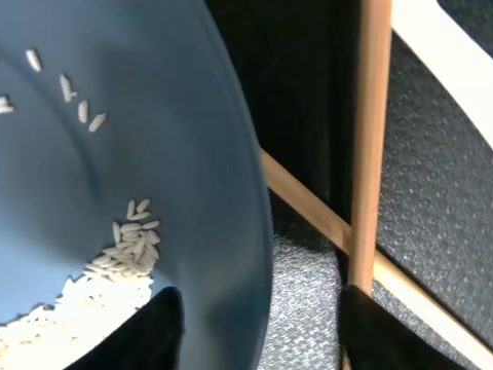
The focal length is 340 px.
Prompt: The large blue bowl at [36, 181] — how much sideways and how much up or down to line up?
Response: Left by 6.3 cm, up by 3.2 cm.

Prompt: Along the approach direction, how far is the large blue bowl past the fingertips?
Response: ~1.3 cm.

